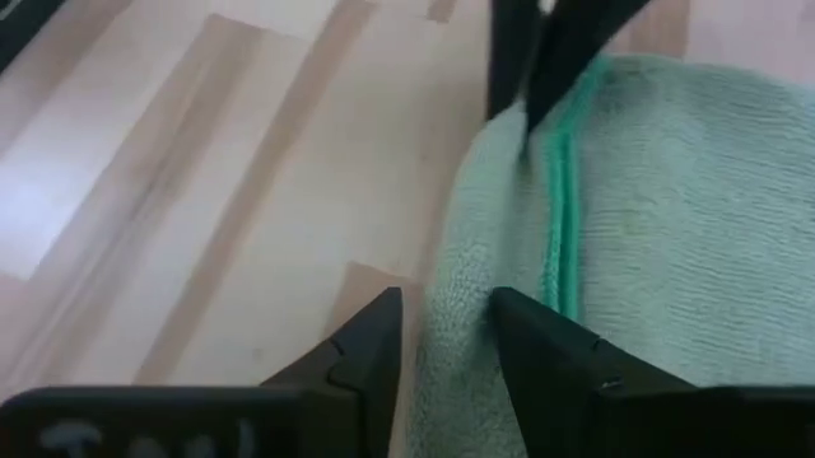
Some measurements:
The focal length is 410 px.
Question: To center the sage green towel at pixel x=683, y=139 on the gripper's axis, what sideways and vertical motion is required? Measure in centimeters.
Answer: Go 8.4 centimeters right and 3.6 centimeters up.

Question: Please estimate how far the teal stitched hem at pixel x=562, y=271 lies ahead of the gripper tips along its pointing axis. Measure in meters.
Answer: 0.016 meters along the approach axis.

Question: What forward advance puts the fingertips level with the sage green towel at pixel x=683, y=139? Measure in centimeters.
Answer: Still 4.8 centimeters.

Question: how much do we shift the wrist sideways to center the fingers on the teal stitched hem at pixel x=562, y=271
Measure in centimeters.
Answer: Looks like 3.6 centimeters right.

